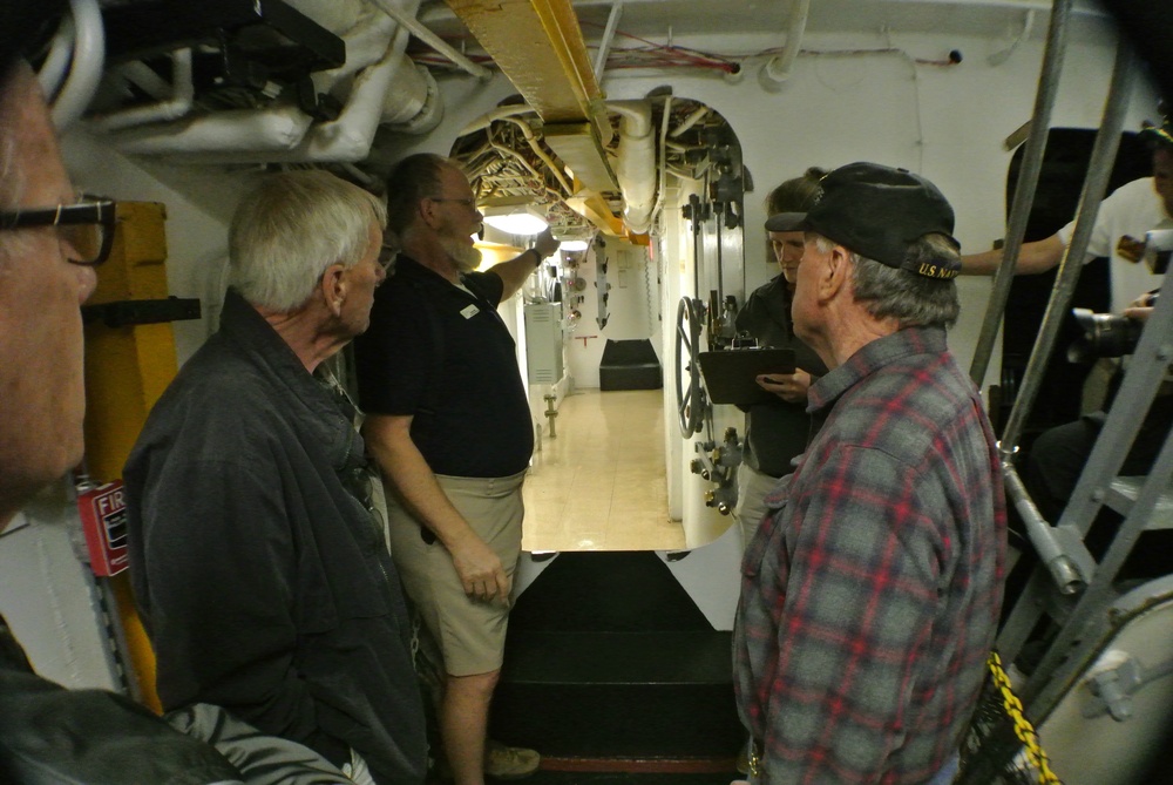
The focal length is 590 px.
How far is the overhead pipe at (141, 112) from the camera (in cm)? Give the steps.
Endpoints: (94, 130), (192, 50)
True span ≈ 24.0 cm
Apparent span = sqrt((192 - 94)^2 + (130 - 50)^2) = 127 px
Distance from the camera = focal length * true span / apparent span = 590 * 24.0 / 127 = 111.5 cm
